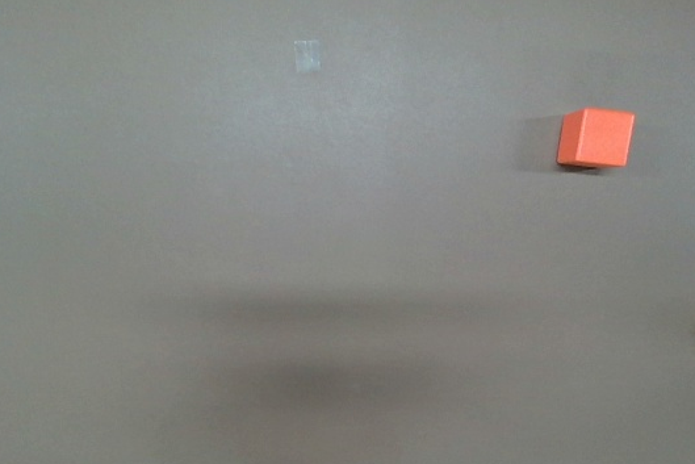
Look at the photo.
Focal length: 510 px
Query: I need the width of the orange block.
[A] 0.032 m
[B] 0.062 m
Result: [B]
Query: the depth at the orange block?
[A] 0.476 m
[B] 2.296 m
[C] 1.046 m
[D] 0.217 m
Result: [A]
